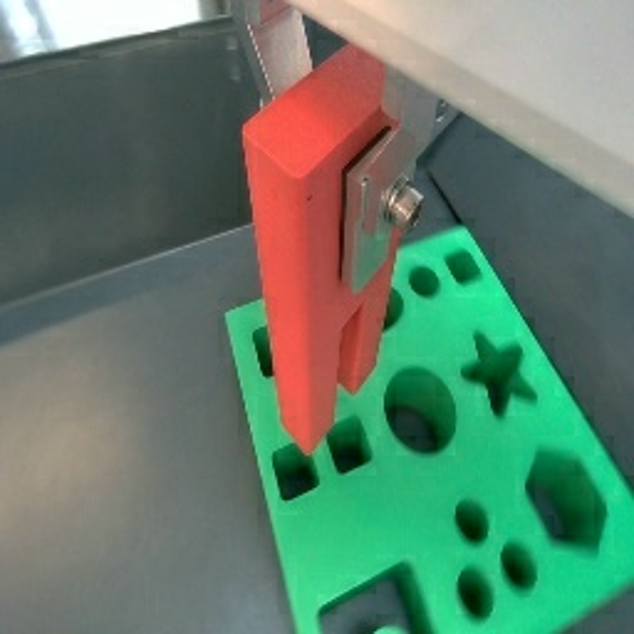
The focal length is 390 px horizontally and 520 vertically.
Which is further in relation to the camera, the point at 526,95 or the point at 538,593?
the point at 538,593

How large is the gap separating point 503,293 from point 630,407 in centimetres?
11.7

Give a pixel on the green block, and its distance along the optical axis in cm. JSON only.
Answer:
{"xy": [508, 486], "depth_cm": 25.6}

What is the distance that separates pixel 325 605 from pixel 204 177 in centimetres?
30.2

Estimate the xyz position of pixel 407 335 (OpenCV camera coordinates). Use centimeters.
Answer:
(7.7, 1.1, 30.7)

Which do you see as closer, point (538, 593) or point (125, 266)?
point (538, 593)

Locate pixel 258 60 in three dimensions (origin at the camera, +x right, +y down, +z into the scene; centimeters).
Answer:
(-1.6, -5.9, 11.7)

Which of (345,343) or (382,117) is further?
(345,343)

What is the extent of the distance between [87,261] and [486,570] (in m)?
0.391

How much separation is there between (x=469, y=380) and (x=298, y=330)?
210mm

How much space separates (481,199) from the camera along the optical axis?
412 millimetres

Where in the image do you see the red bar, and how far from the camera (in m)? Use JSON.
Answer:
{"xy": [318, 261], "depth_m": 0.127}

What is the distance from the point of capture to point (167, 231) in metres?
0.396

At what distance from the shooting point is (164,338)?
35.8 centimetres

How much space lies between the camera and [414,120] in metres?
0.110

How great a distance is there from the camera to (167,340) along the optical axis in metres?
0.356

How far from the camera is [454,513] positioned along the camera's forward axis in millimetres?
248

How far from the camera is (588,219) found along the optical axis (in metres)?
0.339

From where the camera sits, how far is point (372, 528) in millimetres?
243
